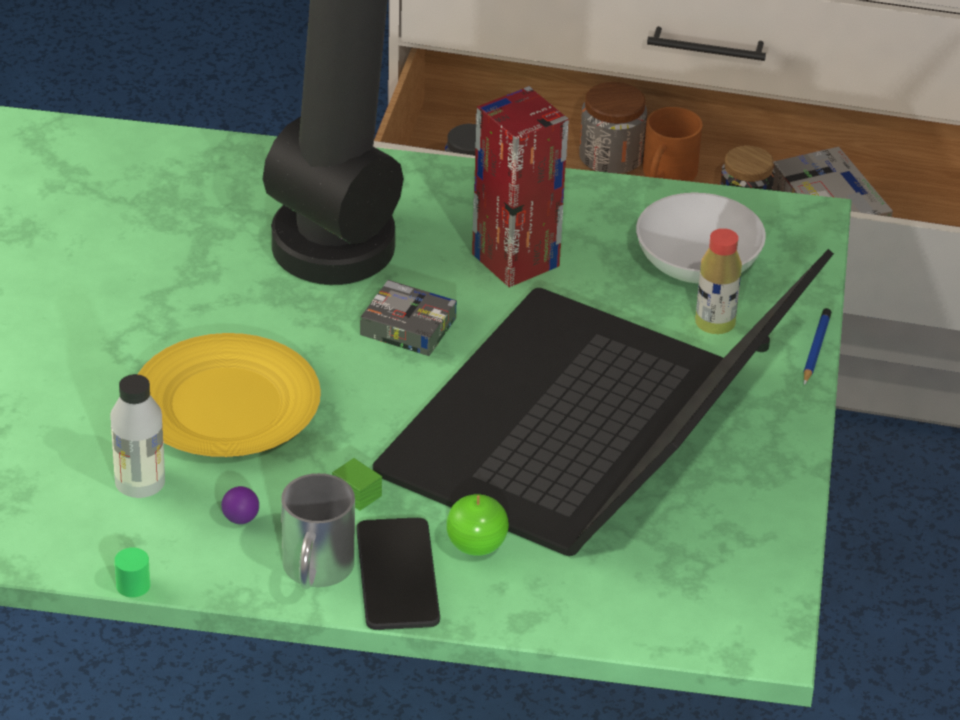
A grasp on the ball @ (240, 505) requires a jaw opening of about four centimetres.
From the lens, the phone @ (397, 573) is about two hundred eighty-four centimetres away.
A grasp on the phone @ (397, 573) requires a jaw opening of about seven centimetres.
